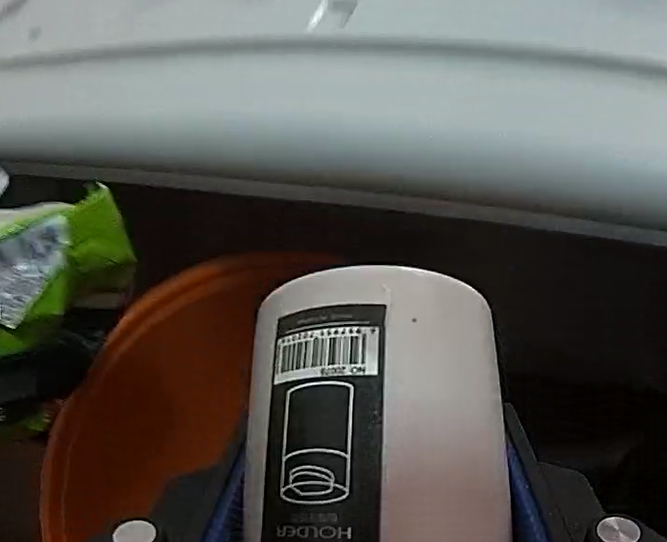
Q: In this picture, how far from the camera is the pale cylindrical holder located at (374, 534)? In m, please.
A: 0.075 m.
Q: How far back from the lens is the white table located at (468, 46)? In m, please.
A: 0.221 m.
